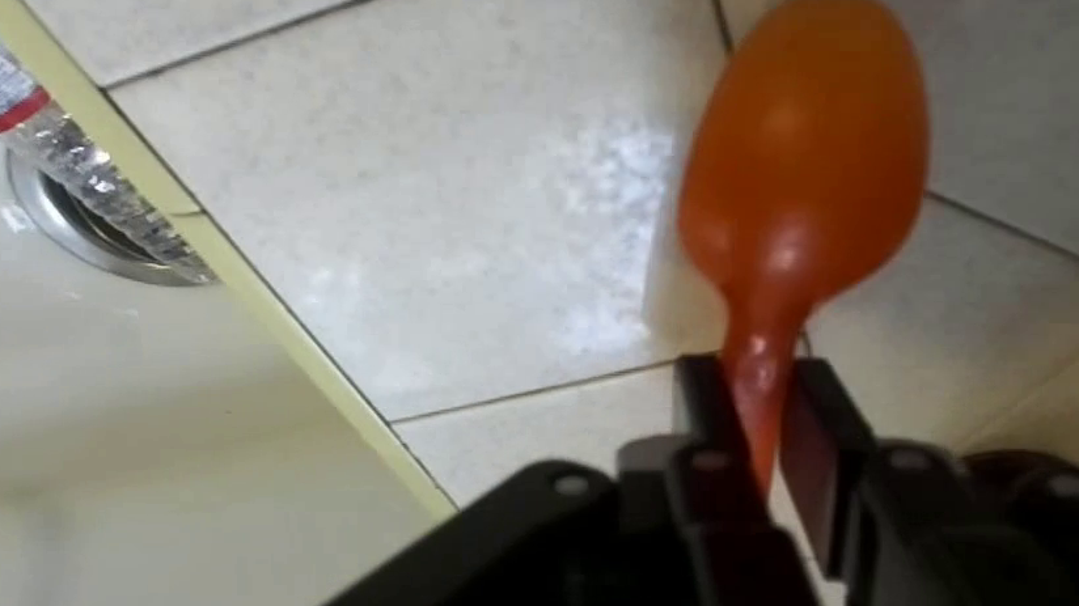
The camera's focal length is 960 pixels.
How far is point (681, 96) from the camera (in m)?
0.172
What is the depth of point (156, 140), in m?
0.178
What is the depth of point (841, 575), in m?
0.137
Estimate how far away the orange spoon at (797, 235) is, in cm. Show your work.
Physical size ~ 3.4 cm
Edge pixels: (684, 174), (870, 274)
Apparent size = sqrt((870 - 684)**2 + (274 - 174)**2) = 211 px
Depth = focal length * physical size / apparent size = 960 * 3.4 / 211 = 15.5 cm
